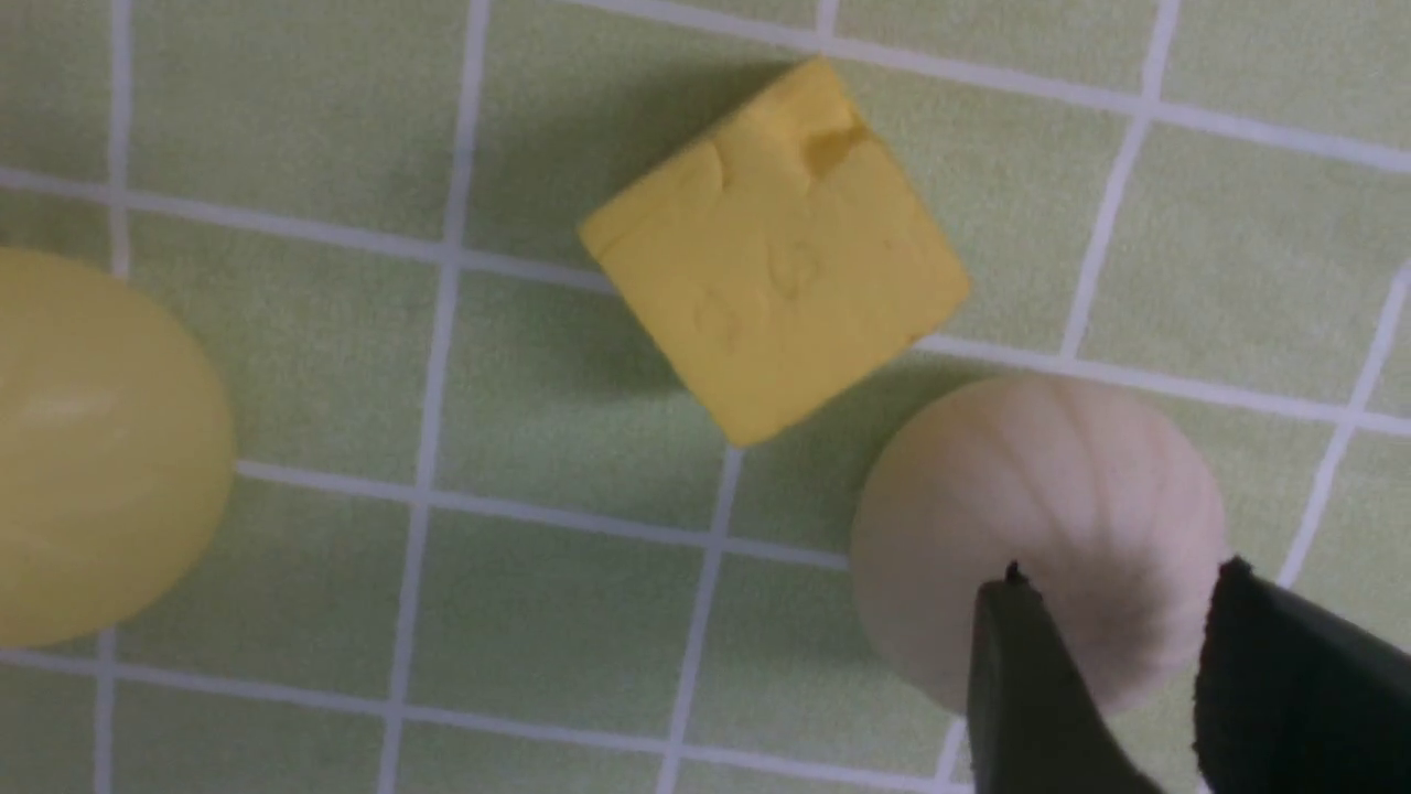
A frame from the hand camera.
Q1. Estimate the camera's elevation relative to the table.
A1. ~0.158m

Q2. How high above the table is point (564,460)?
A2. ~0.000m

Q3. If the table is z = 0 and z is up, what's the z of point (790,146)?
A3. ~0.034m

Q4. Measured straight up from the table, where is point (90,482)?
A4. ~0.033m

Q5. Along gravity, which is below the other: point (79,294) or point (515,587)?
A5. point (515,587)

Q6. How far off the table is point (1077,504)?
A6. ~0.038m

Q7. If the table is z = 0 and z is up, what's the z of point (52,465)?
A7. ~0.036m

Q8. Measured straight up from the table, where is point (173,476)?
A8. ~0.025m

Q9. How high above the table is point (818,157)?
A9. ~0.034m

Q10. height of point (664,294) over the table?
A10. ~0.035m

